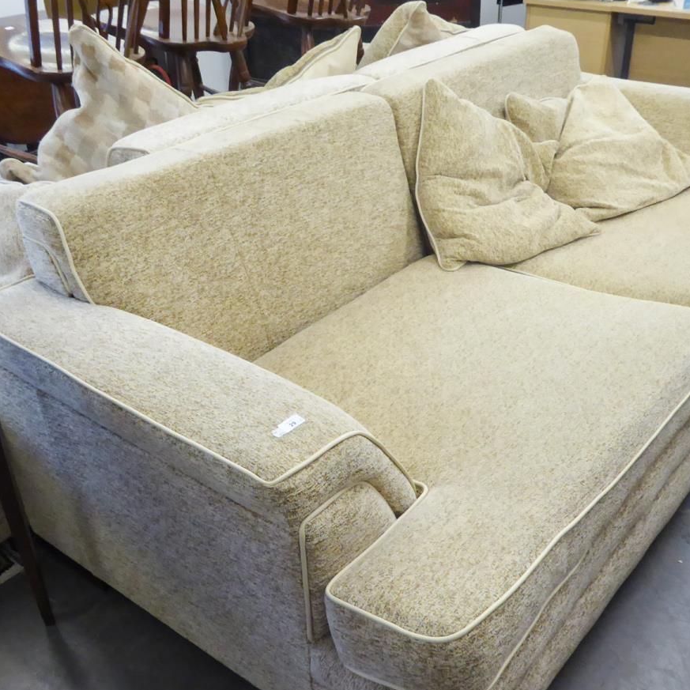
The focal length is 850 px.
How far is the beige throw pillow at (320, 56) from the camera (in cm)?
203.7
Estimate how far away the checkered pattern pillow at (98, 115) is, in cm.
162.2
